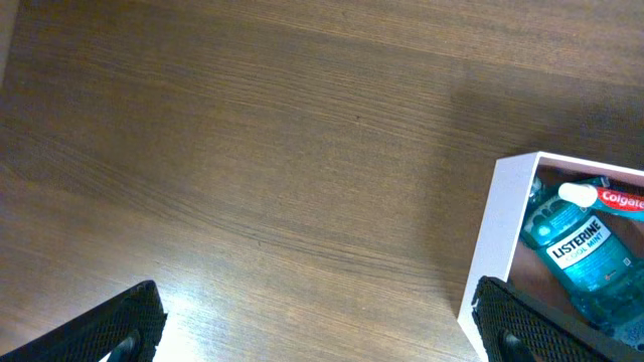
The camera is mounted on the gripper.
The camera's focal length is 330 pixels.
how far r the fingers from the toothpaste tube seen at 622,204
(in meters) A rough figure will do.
That's about 0.35 meters.
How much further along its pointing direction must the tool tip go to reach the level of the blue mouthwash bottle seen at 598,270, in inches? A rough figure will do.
Approx. 7 inches.
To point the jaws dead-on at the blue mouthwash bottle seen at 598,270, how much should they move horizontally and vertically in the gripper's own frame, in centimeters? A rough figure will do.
Move the gripper 27 centimeters right and 14 centimeters down.
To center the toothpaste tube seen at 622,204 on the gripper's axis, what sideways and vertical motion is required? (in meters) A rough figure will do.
Aligning the claw with the toothpaste tube seen at 622,204 in the gripper frame takes 0.28 meters right and 0.08 meters down.
